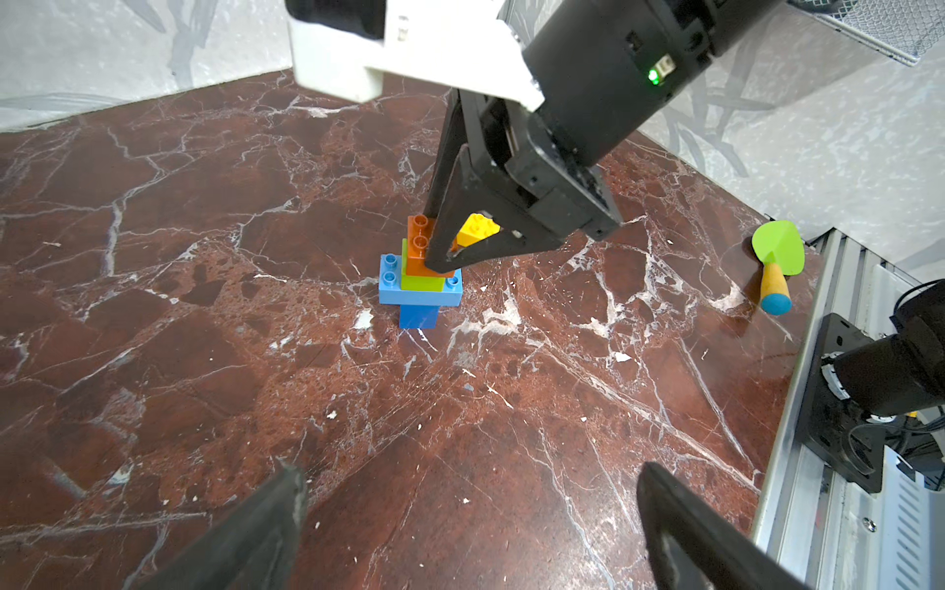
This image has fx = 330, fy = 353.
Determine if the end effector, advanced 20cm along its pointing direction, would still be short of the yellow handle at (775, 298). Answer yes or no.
Yes.
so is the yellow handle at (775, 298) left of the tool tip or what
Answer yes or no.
No.
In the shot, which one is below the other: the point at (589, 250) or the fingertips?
The fingertips.
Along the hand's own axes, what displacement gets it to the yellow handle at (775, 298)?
Right: 33.6cm; down: 8.2cm; forward: 26.0cm.
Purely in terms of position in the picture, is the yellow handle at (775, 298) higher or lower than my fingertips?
Higher.
